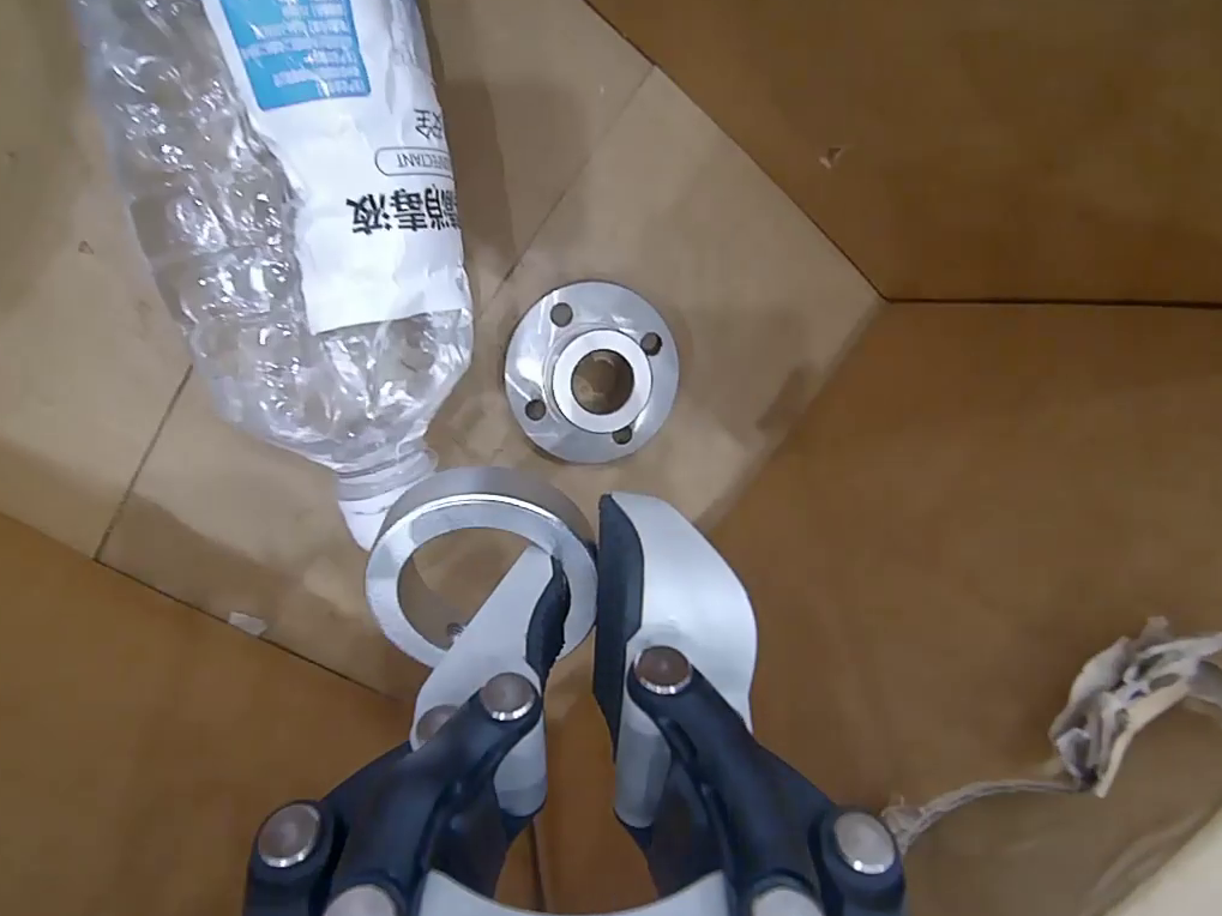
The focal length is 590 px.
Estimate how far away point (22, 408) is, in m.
0.169
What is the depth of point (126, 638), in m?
0.180
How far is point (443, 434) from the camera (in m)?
0.196
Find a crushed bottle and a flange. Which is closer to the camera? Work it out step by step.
Crushed bottle: at (256, 176), depth ≈ 12.2 cm
Flange: at (591, 368), depth ≈ 19.7 cm
Comparison: 12.2 < 19.7
Closer: crushed bottle
